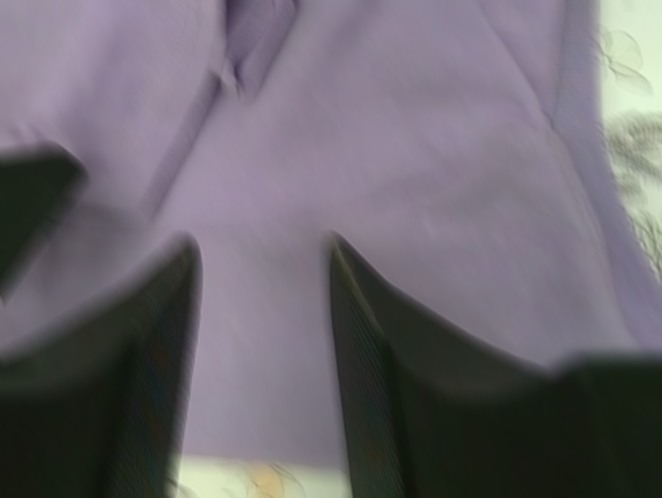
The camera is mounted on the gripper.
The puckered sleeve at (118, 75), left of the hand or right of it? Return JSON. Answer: {"answer": "left"}
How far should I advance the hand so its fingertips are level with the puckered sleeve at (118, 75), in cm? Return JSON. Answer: {"answer_cm": 7.9}
